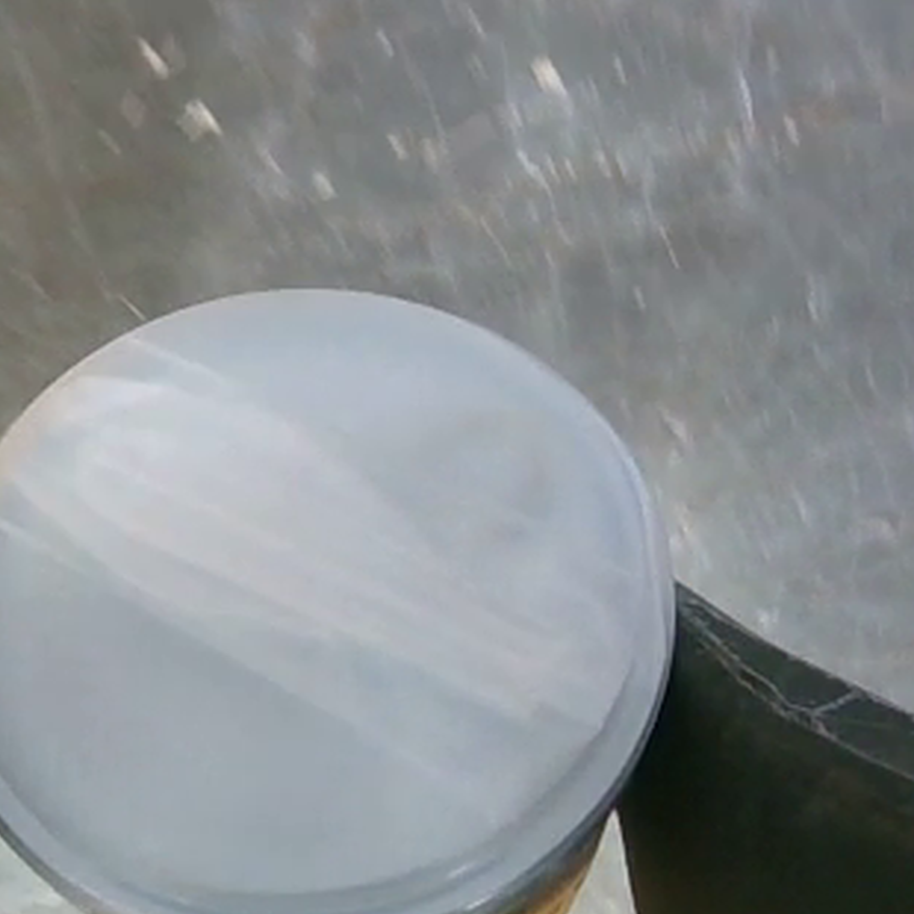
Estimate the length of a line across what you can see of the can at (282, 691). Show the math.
Physical size ~ 7.1 cm
Edges: (73, 905), (577, 392)
Size in pixels = sqrt((577 - 73)**2 + (905 - 392)**2) = 719 px
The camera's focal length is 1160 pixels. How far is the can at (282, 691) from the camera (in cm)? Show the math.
Depth = focal length * physical size / size in pixels = 1160 * 7.1 / 719 = 11.5 cm
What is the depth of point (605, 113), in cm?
35.5
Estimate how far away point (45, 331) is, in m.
0.387
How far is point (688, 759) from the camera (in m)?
0.110
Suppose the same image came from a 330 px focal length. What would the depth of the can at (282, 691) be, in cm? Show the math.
Depth = focal length * physical size / size in pixels = 330 * 7.1 / 719 = 3.3 cm
